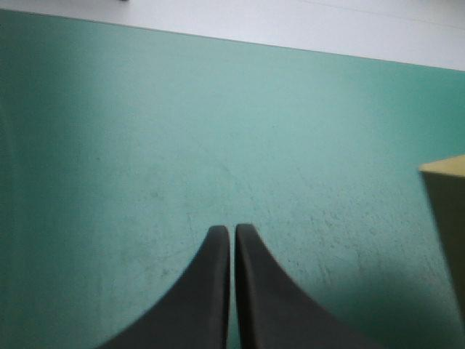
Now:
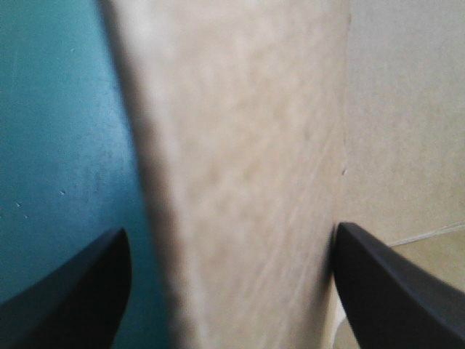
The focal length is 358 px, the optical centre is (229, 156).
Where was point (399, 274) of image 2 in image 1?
on the gripper
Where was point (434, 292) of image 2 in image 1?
on the gripper
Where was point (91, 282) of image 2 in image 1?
on the gripper
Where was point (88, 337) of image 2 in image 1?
on the gripper
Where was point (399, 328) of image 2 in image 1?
on the gripper
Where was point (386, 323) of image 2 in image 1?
on the gripper
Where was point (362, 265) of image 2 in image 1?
on the gripper
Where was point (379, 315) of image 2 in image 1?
on the gripper
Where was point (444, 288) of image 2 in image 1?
on the gripper
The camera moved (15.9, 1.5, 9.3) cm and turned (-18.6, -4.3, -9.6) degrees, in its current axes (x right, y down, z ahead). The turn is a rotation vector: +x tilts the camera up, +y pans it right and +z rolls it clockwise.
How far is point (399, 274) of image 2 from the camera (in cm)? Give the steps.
Match in image 1: it moves with the camera, so can't triangulate
Depth ≈ 8.4 cm
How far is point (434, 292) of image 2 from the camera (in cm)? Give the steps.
Match in image 1: it moves with the camera, so can't triangulate
Depth ≈ 7.7 cm
